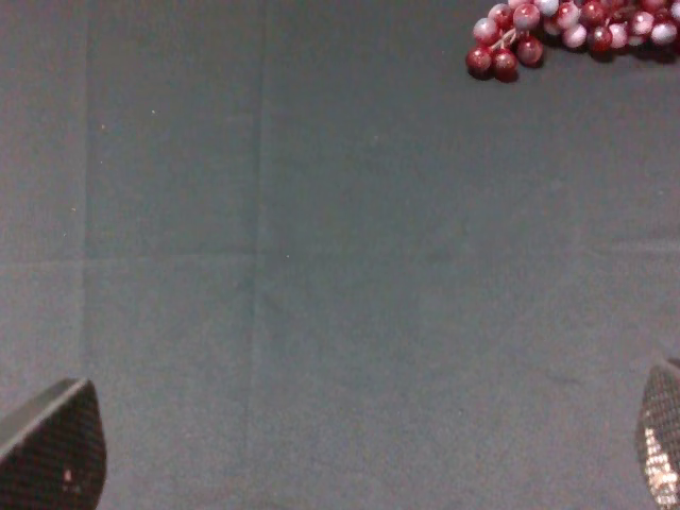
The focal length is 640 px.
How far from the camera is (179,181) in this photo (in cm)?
42.3

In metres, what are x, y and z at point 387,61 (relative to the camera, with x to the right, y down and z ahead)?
(0.031, -0.149, 0.488)

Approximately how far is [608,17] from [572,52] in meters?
0.03

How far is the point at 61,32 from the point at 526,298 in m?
0.38

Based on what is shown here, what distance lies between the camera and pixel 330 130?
45.2 centimetres

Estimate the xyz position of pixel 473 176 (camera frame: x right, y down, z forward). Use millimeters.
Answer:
(87, -56, 439)

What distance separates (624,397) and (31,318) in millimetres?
348

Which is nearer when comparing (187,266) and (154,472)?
(154,472)

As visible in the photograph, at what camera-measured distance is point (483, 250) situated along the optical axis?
411mm

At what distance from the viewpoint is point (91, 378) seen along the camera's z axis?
1.164 feet

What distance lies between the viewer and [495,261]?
40.7cm

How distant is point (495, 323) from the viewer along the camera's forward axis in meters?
0.39

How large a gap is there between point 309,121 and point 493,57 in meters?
0.14

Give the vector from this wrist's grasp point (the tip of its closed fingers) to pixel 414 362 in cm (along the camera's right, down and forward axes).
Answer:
(3.6, 3.0, 24.6)

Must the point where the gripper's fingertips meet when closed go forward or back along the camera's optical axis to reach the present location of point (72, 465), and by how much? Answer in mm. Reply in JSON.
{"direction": "back", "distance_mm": 36}

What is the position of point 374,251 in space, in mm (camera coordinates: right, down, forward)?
(18, -5, 406)

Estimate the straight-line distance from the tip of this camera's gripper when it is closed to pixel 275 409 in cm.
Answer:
23.8

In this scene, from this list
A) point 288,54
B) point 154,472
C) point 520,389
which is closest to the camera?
point 154,472

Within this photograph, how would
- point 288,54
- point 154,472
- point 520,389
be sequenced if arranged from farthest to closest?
point 288,54 → point 520,389 → point 154,472

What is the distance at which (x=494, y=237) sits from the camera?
41.6cm

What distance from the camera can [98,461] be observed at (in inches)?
3.49

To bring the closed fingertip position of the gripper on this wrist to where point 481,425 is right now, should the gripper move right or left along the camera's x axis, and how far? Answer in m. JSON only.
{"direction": "right", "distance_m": 0.071}

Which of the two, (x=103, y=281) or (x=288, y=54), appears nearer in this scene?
(x=103, y=281)

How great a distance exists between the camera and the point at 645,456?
9.7cm

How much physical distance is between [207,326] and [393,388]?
0.369 feet

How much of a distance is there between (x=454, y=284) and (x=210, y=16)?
0.931 feet

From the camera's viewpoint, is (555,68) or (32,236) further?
(555,68)
